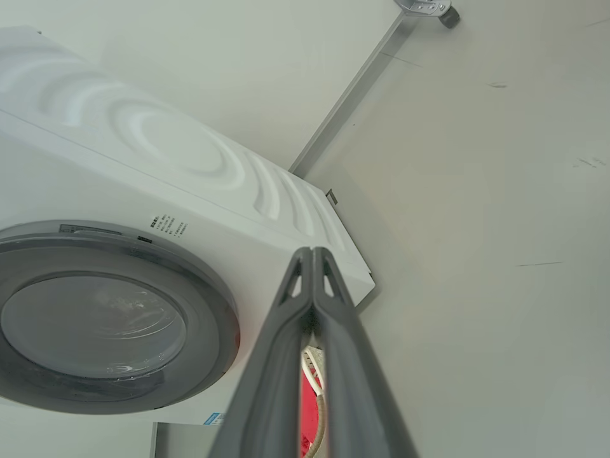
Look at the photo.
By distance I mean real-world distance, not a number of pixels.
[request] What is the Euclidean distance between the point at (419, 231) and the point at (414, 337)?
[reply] 0.209 meters
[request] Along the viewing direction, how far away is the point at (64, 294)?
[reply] 0.495 meters
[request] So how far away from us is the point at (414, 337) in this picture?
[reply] 0.524 meters
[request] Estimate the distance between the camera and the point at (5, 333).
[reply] 0.491 meters
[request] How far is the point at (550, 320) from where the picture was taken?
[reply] 0.376 meters
